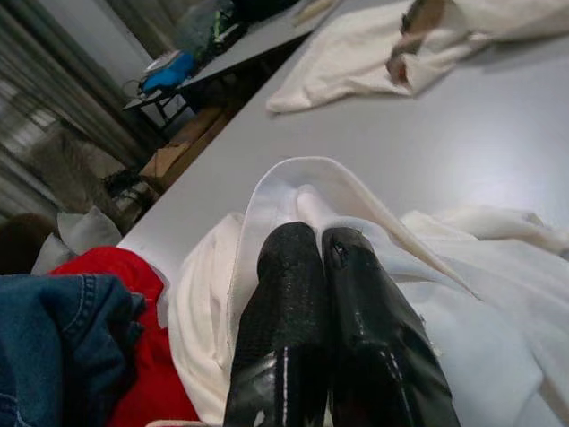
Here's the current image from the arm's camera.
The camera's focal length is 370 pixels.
* **pixel 521,199 distance to camera (cm):** 24.1
* **pixel 172,396 depth (from camera) (cm):** 26.6
* **pixel 233,220 depth estimate (cm):** 29.9
* **measured distance pixel 233,220 to pixel 521,199 (cm):** 20.7
* **sensor-to-pixel 89,204 distance (cm):** 129.3
* **nearer item, pixel 199,342 vs pixel 452,117:** pixel 199,342
* **pixel 105,336 camera distance (cm):** 25.9
* **estimated 3D distance, pixel 452,117 to pixel 105,336 (cm):** 34.7
